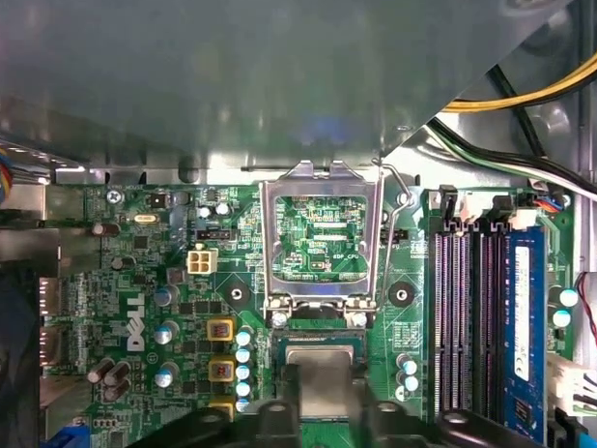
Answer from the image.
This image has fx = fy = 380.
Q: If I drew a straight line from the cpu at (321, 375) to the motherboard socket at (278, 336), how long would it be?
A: It's about 2.5 cm.
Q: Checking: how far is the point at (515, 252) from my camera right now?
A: 15.8 cm, roughly.
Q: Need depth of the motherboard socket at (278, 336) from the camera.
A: Looks like 17.1 cm.
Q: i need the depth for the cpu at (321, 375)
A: About 16.3 cm.
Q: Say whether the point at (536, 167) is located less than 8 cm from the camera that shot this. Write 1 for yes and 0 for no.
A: 0
